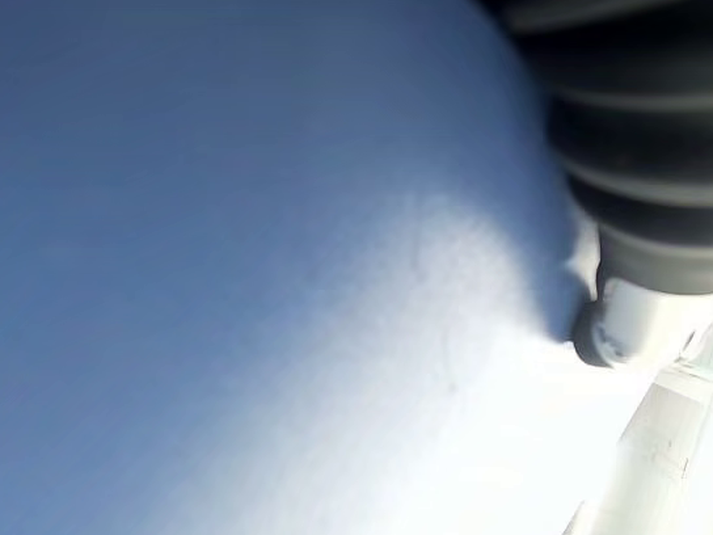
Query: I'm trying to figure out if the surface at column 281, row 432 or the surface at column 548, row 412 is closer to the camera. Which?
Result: The surface at column 281, row 432 is the nearer one.
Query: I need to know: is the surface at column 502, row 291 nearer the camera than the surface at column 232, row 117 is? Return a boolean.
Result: false
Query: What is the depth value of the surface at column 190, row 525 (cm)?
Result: Close to 7.5 centimeters.
